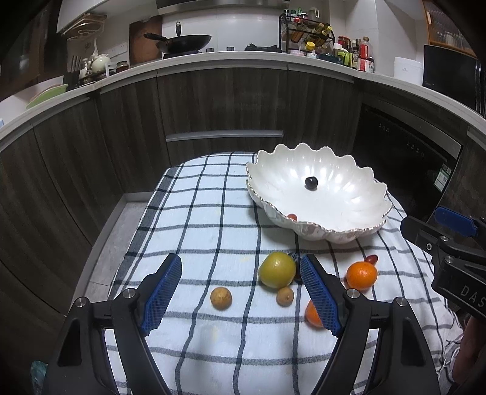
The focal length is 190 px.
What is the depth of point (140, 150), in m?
0.859
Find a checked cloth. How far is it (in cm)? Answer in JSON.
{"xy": [257, 346], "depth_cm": 16.5}
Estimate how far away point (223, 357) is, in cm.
15.4
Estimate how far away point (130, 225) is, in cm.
93.9
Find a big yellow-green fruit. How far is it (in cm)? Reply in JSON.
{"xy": [277, 269], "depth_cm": 20.4}
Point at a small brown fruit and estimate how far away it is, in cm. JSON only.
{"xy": [220, 297], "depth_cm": 19.7}
